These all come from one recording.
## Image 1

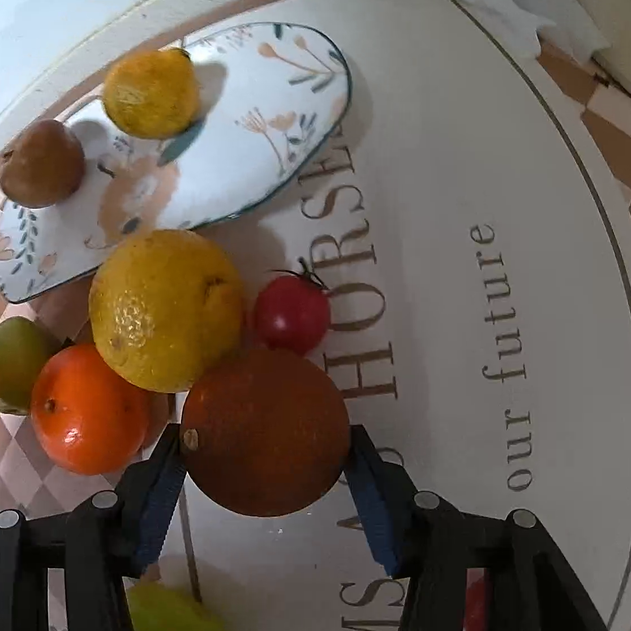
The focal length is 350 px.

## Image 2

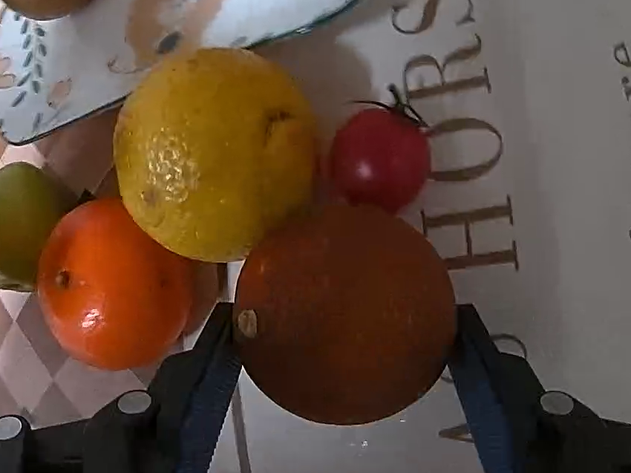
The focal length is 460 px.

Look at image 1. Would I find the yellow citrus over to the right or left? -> left
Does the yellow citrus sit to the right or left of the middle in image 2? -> left
